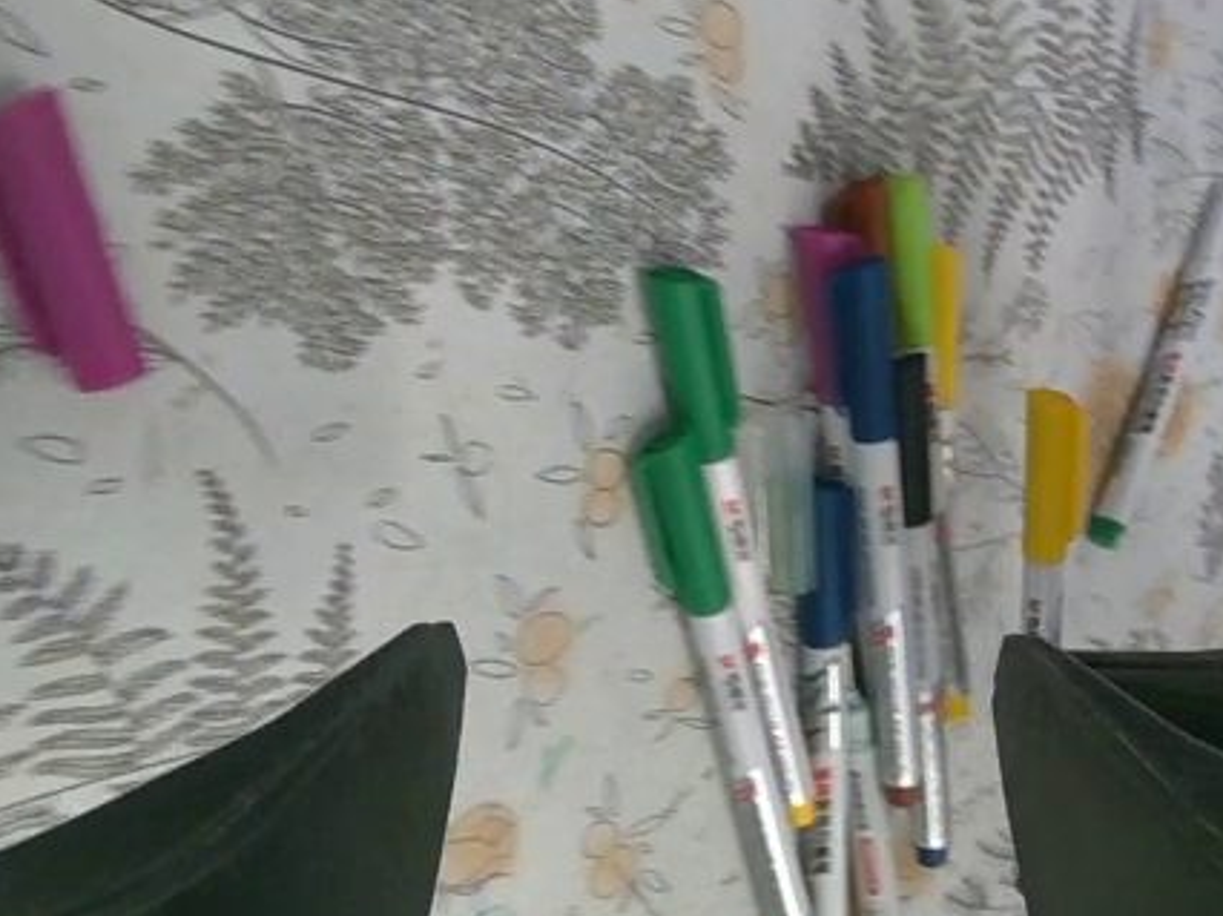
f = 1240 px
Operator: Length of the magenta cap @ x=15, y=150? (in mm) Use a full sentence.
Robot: Measured along its longest side, the magenta cap @ x=15, y=150 is about 39 mm.
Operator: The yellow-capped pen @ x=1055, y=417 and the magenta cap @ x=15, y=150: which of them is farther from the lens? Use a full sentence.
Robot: Seen from the camera, of the yellow-capped pen @ x=1055, y=417 and the magenta cap @ x=15, y=150 the further one is the yellow-capped pen.
